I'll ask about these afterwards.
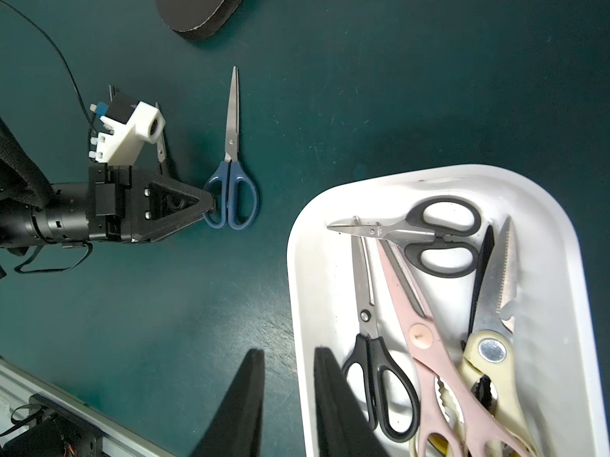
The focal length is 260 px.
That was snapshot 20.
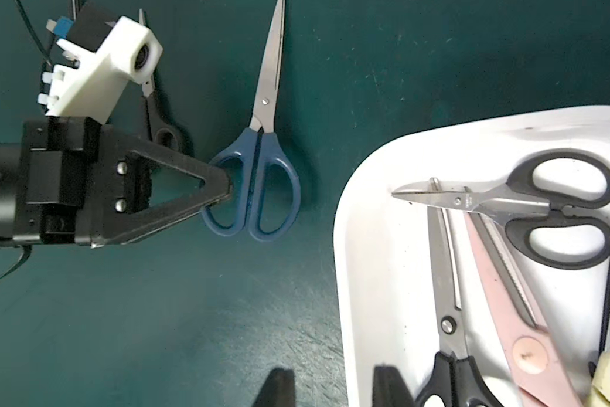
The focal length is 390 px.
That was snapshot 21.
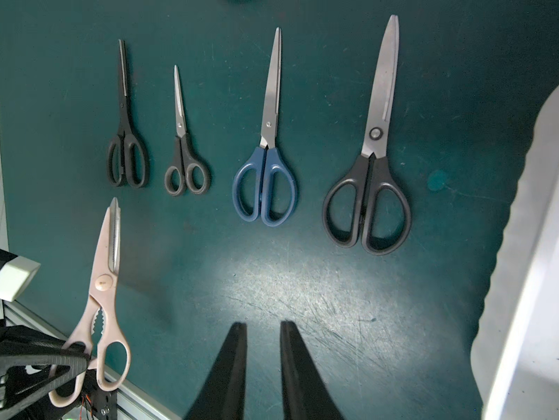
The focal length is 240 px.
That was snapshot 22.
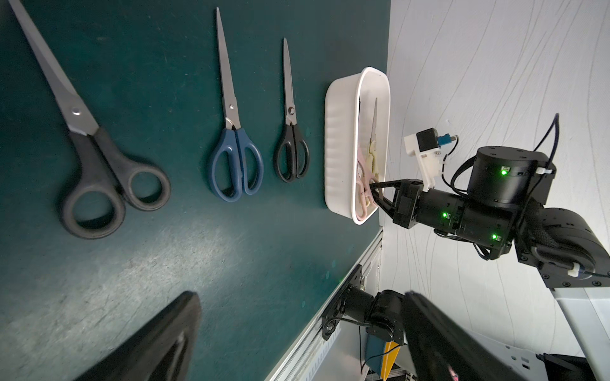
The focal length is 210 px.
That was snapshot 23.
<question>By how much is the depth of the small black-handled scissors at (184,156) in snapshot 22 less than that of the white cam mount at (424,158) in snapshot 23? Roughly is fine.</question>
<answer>71 mm</answer>
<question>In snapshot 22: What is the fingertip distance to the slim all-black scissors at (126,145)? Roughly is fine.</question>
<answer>around 298 mm</answer>
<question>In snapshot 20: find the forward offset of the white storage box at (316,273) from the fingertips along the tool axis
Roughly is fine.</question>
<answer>around 127 mm</answer>
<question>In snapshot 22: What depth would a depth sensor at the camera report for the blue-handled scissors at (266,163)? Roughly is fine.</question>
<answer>around 225 mm</answer>
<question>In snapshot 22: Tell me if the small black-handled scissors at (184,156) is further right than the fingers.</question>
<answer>no</answer>
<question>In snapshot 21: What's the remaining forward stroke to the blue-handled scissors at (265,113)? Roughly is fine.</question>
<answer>around 213 mm</answer>
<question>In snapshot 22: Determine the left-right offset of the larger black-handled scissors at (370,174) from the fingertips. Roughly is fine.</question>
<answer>right 95 mm</answer>
